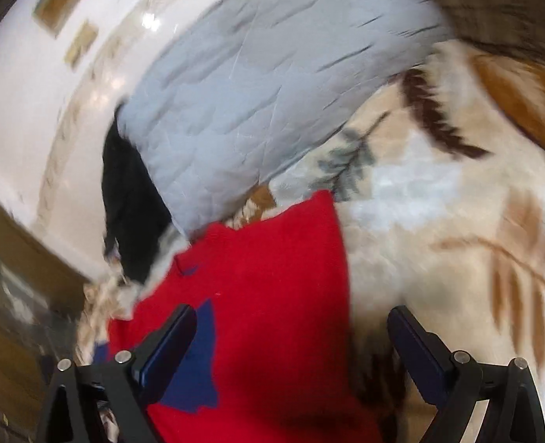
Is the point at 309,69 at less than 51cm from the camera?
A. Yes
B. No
A.
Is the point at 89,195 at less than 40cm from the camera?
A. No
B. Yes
A.
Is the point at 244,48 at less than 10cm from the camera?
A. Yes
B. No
B.
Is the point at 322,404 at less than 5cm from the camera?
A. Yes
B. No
B.
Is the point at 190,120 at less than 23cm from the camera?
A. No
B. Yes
A.
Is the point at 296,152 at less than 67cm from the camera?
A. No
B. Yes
B.
